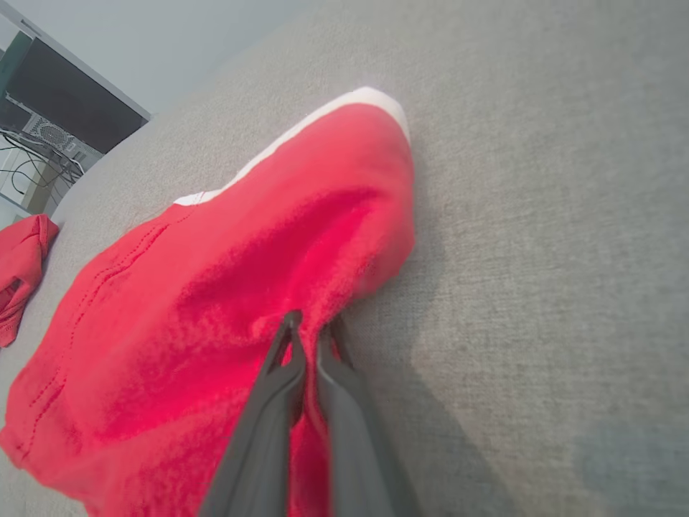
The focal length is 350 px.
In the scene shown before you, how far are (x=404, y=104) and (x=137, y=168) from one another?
0.895 ft

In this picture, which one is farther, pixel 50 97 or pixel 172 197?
pixel 50 97

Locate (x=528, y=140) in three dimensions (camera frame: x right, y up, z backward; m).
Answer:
(0.059, 0.038, -0.124)

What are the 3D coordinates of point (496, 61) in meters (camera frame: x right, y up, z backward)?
(0.057, 0.075, -0.146)

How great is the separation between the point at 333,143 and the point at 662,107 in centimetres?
9.2

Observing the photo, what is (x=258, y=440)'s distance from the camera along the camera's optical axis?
59 millimetres

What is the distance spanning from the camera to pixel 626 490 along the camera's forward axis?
7.6 centimetres

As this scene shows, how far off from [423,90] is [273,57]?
151 mm

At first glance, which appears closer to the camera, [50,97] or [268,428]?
[268,428]

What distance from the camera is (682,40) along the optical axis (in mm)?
113

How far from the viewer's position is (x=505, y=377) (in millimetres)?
97

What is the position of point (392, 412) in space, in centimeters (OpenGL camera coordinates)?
(1.5, -4.8, -10.8)

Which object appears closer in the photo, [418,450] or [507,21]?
[418,450]

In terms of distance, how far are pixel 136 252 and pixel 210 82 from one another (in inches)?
9.93

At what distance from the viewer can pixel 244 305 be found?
10.3cm

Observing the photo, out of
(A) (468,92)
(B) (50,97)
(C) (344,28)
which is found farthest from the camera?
(B) (50,97)

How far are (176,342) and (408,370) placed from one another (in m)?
0.072

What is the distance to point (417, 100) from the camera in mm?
158

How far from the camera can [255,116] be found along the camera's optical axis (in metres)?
0.230

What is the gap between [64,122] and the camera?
1181 millimetres

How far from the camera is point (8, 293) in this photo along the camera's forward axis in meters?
0.335

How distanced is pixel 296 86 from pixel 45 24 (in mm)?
682

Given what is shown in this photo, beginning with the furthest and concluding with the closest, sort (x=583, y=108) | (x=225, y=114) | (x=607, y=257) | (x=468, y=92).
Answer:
(x=225, y=114) → (x=468, y=92) → (x=583, y=108) → (x=607, y=257)
